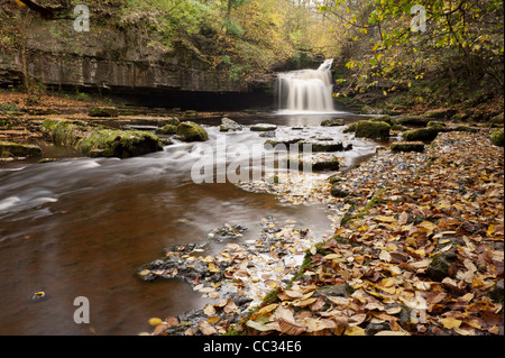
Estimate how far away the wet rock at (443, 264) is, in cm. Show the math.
Endpoints: (425, 271), (455, 271)
Actual span ≈ 23.8 cm
Apparent span = 455 - 425 = 30 px
Focal length ≈ 270 px
Distance = focal length × actual span / apparent span = 270 × 23.8 / 30 = 214.2 cm
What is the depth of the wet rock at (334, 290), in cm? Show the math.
Endpoints: (316, 289), (354, 290)
Actual span ≈ 29.4 cm
Apparent span = √((354 - 316)² + (290 - 289)²) = 38 px
Distance = focal length × actual span / apparent span = 270 × 29.4 / 38 = 208.9 cm
